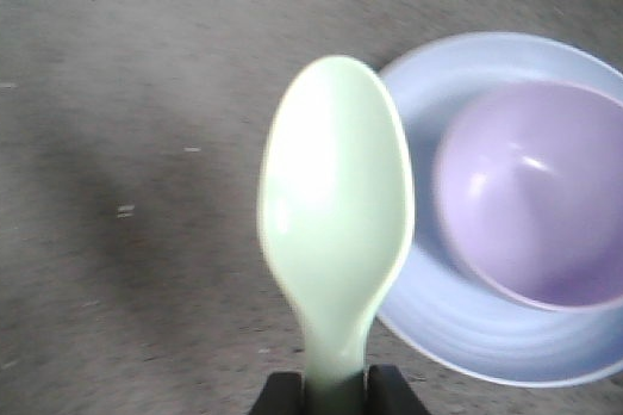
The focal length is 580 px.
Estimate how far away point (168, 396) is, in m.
0.321
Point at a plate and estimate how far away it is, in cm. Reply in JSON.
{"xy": [485, 336], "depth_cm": 31.5}
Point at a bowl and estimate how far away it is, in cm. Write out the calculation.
Pixel: (560, 190)
Endpoints: (561, 82), (561, 309)
Apparent span = 309 - 82 = 227 px
Actual span ≈ 12.9 cm
Distance from the camera = focal length * actual span / apparent span = 580 * 12.9 / 227 = 33.0 cm
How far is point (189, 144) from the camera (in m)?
0.368
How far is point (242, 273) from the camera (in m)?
0.343
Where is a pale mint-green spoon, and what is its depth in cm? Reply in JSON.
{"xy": [335, 205], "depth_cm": 14.3}
